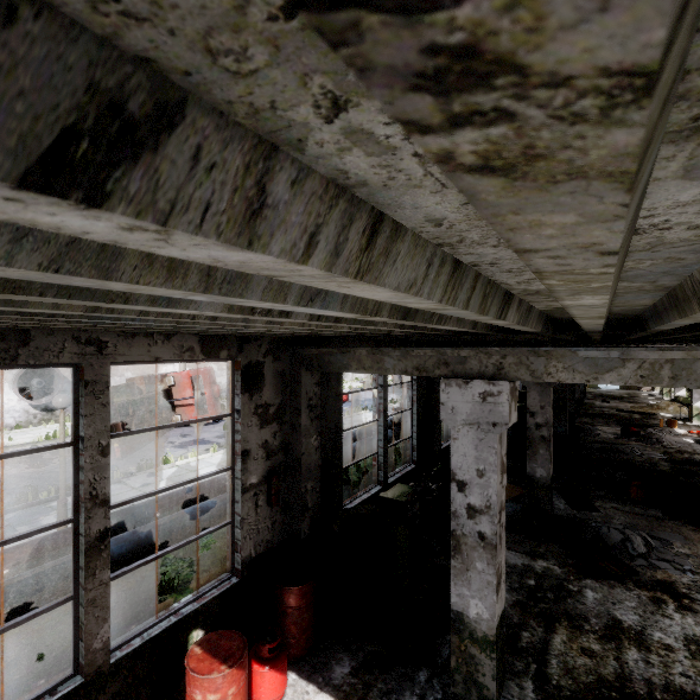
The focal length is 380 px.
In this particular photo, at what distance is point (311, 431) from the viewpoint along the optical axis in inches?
252

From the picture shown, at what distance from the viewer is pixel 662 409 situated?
25.4 meters

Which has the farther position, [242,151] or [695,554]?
[695,554]

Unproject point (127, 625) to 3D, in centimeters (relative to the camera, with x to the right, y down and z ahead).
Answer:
(-354, 439, 606)

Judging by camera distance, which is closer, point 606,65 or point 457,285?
point 606,65

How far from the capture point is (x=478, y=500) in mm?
4623

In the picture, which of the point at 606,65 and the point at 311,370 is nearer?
the point at 606,65

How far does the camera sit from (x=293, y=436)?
6.27 m

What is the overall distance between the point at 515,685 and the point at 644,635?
2.46m

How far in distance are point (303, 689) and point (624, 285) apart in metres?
5.80

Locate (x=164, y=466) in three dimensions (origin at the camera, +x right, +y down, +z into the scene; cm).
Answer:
(-671, 422, 1372)

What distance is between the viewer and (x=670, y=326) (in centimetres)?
309

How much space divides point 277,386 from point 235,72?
5.76 m

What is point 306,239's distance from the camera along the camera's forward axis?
0.74 m

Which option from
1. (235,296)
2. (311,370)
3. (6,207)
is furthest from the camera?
(311,370)

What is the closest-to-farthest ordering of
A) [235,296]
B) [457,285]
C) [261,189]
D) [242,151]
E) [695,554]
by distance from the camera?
1. [242,151]
2. [261,189]
3. [235,296]
4. [457,285]
5. [695,554]

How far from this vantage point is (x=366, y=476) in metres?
13.0

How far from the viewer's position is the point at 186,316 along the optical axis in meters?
2.27

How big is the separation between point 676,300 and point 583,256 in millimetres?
2047

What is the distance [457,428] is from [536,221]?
4.55 meters

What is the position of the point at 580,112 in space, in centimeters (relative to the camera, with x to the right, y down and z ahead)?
(16, -16, 26)

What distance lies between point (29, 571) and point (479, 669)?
6167mm

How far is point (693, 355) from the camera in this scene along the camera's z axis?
3530 mm
